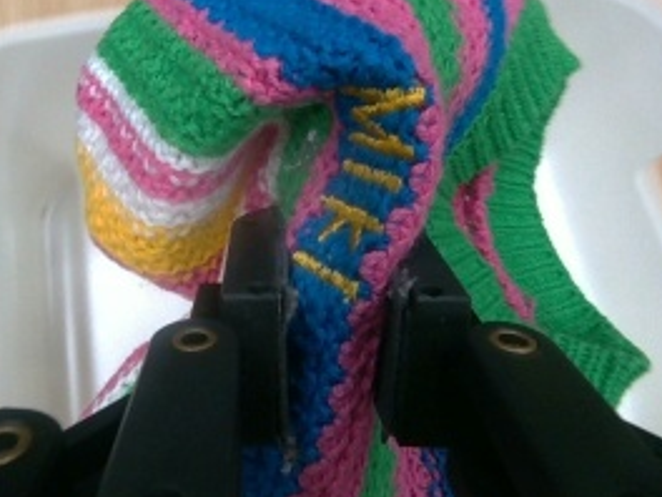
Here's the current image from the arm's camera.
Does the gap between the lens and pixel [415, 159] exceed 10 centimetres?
No.

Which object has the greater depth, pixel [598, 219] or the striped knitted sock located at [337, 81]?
Pixel [598, 219] is the farther one.

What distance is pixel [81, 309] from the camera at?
23.3 centimetres from the camera.

